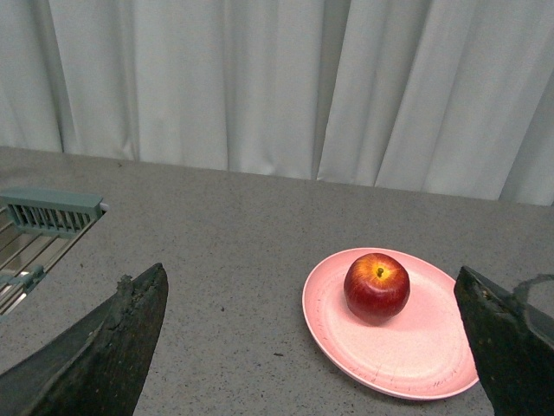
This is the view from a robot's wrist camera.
### need width of the apple seen at <376, 287>
[centimeters] Use a full sentence.
The width of the apple seen at <376, 287> is 7.7 cm.

### Need the closer of the green grille seen at <43, 225> and the plate seen at <408, 351> to the camera. Use a full sentence.
Looking at the green grille seen at <43, 225> and the plate seen at <408, 351>, the camera sits closer to the plate.

### Work out how far the apple seen at <376, 287> is from the green grille seen at <43, 225>. [centimeters] Use a full sentence.
The vector from the apple seen at <376, 287> to the green grille seen at <43, 225> has a length of 61.7 cm.

